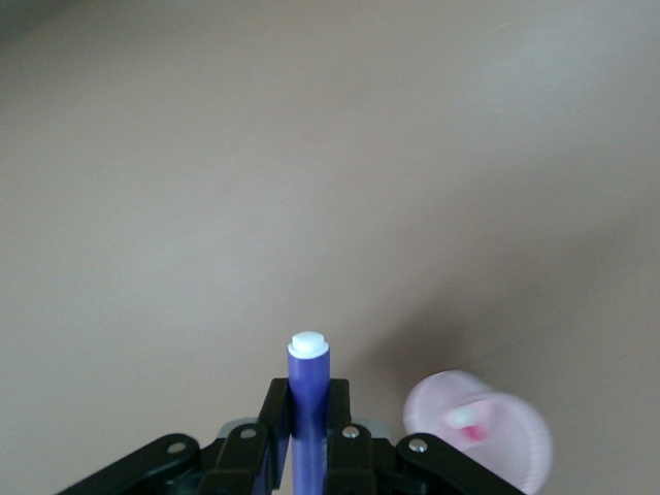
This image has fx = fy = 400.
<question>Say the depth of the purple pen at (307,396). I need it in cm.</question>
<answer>14.3</answer>
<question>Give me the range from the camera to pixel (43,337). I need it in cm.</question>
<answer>38.9</answer>
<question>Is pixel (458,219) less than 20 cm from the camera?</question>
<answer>no</answer>
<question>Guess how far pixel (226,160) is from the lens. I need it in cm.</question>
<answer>40.9</answer>
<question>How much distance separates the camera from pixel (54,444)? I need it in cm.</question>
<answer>38.4</answer>
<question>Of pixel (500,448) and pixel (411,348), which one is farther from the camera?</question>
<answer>pixel (411,348)</answer>
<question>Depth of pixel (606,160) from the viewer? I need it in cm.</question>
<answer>42.8</answer>
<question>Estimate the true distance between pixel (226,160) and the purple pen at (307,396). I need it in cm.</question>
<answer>31.9</answer>
